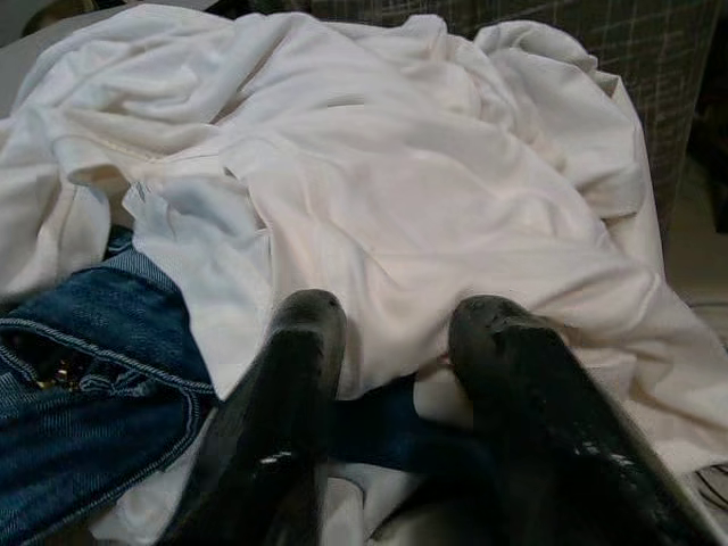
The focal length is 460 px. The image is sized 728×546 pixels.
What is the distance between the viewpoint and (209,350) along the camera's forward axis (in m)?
0.128

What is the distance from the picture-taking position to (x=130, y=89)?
23.5 centimetres

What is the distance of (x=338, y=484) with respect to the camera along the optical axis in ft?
0.350

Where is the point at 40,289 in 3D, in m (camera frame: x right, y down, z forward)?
(-0.124, 0.010, 0.180)

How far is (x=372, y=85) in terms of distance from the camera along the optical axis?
0.667ft

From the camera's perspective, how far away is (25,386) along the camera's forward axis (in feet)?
0.434

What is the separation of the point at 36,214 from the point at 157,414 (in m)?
0.107

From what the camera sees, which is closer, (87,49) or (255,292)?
(255,292)

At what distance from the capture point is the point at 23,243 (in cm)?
18.1

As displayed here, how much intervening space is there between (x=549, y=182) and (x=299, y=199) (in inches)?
3.98

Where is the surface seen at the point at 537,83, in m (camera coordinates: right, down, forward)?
(0.079, -0.081, 0.206)

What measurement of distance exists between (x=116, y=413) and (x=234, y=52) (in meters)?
0.176

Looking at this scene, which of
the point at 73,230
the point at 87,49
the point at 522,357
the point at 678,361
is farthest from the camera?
the point at 87,49

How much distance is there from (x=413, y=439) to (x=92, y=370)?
0.309 feet

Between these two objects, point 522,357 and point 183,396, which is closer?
point 522,357

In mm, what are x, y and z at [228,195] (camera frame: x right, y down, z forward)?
(-43, -23, 151)

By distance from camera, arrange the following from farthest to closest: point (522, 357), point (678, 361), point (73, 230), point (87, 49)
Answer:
point (87, 49) → point (73, 230) → point (678, 361) → point (522, 357)

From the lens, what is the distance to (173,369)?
133 millimetres

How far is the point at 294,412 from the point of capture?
0.208 ft

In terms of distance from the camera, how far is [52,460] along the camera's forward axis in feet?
0.423

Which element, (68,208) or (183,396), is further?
(68,208)

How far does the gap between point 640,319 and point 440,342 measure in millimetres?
52

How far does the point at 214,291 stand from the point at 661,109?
35.2 centimetres
